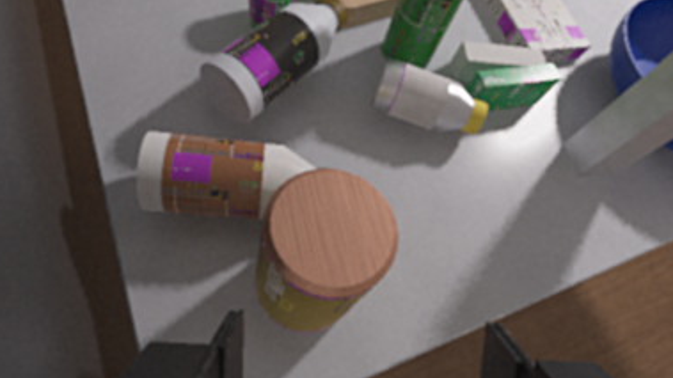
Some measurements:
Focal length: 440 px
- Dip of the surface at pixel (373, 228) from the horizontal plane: 0°
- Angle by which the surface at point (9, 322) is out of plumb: 0°
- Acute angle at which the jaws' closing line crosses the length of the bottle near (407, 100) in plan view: 14°
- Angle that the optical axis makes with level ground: 60°
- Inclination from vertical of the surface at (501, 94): 1°
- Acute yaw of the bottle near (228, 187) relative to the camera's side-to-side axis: 0°
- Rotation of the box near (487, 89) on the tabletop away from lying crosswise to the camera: 17°
